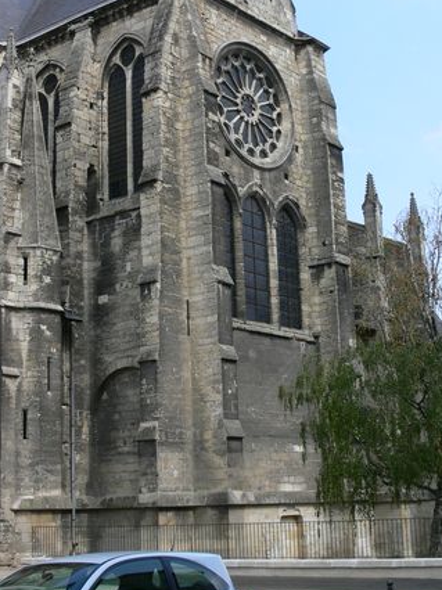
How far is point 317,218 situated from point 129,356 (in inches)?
292

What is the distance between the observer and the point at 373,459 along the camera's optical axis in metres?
20.9

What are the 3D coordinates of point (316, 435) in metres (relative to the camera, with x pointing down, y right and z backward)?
(2.86, 1.94, -21.05)

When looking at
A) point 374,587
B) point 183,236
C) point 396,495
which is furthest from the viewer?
point 183,236

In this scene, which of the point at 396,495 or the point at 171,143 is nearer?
the point at 396,495

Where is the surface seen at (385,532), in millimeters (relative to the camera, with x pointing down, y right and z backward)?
(5541, 3844, -24289)

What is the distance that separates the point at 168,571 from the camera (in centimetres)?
802

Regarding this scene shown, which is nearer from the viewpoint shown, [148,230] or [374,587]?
[374,587]

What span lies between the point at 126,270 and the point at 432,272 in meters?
7.25

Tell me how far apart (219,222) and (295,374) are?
4729 mm

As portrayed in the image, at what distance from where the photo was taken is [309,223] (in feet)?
93.4

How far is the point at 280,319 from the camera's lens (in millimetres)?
27126

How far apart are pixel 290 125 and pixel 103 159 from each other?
5.83 metres

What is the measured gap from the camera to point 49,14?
99.7 feet

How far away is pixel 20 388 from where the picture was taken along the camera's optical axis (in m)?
22.6

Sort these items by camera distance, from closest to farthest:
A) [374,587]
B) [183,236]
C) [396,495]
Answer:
[374,587] < [396,495] < [183,236]

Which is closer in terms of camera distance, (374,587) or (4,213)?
(374,587)

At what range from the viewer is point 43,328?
2316 centimetres

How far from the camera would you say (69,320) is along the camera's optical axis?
81.7ft

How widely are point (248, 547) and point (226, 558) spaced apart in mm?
1396

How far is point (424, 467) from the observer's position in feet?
65.7

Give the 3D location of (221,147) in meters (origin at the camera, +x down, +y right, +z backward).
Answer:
(-3.73, 0.00, -25.71)

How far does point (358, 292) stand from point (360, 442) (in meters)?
11.2
